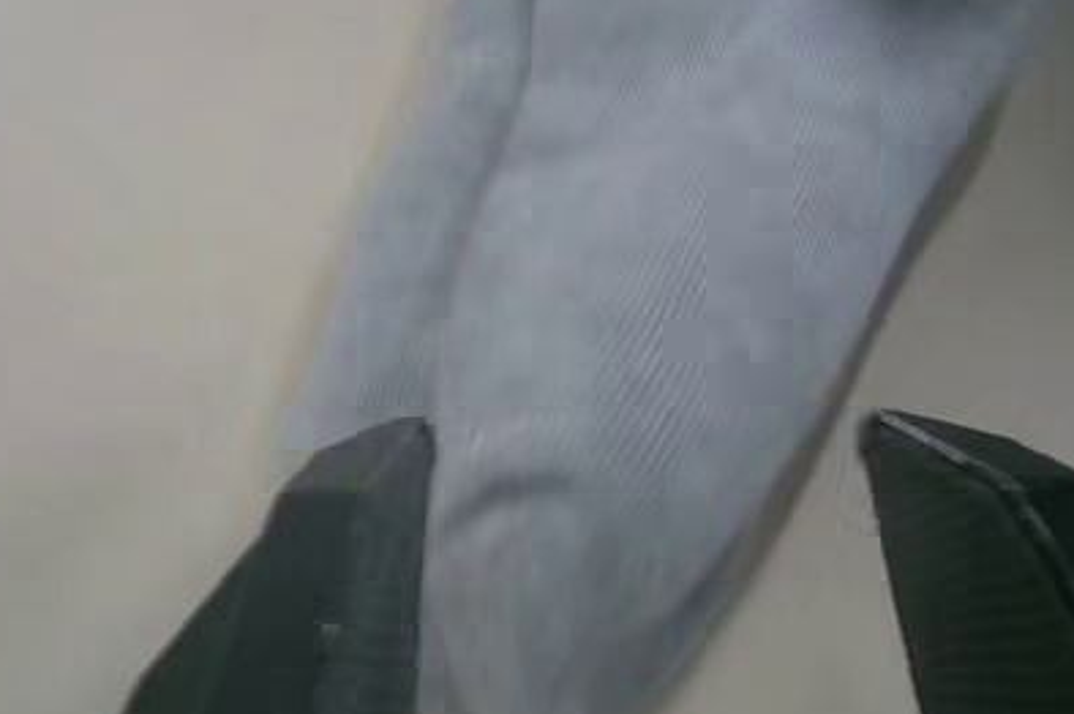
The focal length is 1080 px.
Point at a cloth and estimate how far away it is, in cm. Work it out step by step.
Position in the image: (715, 77)
Edge pixels: (394, 163), (831, 393)
Span in pixels = √((831 − 394)² + (393 − 163)²) = 494 px
True span ≈ 8.1 cm
Distance from the camera = focal length × true span / span in pixels = 1080 × 8.1 / 494 = 17.7 cm
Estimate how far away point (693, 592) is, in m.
0.145
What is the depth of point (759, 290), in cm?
17.0
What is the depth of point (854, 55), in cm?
19.6
